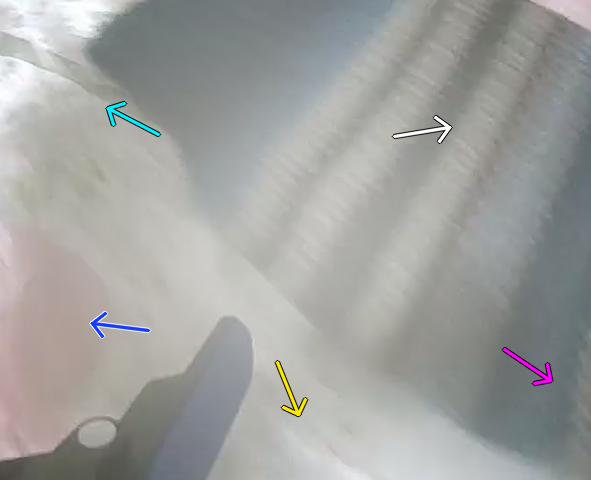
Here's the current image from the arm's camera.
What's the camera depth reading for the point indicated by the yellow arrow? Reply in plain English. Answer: About 15.2 centimetres from the camera.
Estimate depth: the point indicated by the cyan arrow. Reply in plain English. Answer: Maybe 18.4 centimetres.
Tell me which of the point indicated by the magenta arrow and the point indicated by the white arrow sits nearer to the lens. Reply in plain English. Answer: The point indicated by the magenta arrow is the nearer one.
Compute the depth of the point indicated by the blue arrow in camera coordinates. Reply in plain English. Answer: Looks like 16.2 centimetres.
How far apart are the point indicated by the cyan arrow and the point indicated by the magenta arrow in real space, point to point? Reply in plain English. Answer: ~17.1 centimetres
